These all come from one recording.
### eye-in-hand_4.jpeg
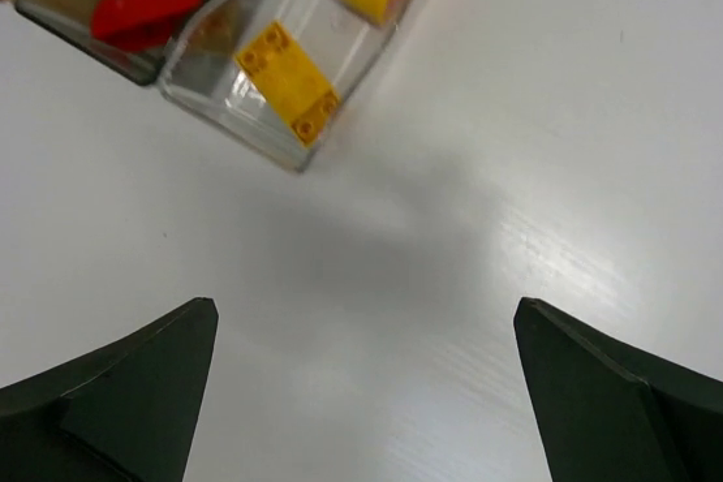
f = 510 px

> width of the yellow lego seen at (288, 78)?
Roughly 32 mm
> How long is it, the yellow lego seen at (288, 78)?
Roughly 59 mm
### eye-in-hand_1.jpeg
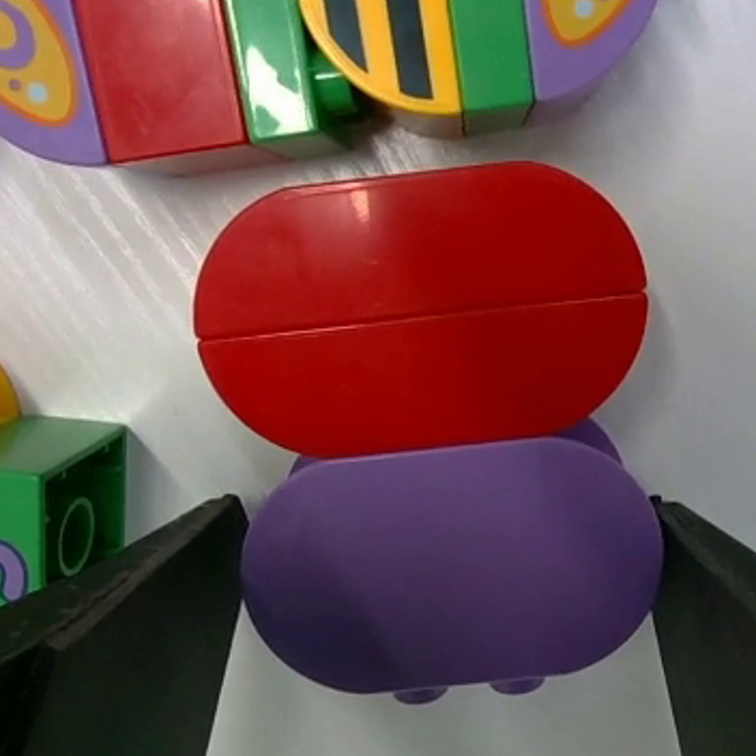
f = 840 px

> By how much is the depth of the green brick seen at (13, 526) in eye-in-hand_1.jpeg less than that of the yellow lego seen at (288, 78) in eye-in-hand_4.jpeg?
143 mm
